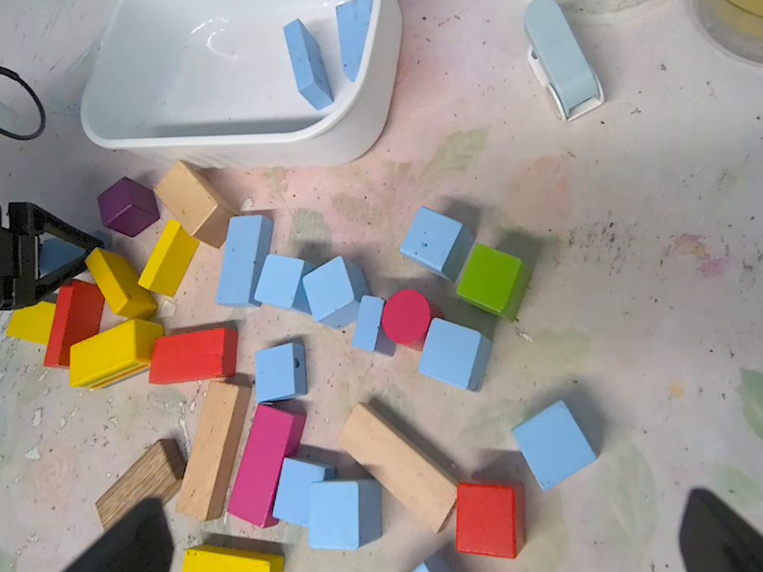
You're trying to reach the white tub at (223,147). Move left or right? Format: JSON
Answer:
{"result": "left"}
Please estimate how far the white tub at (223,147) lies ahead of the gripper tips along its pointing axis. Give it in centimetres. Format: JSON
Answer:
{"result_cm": 28.2}
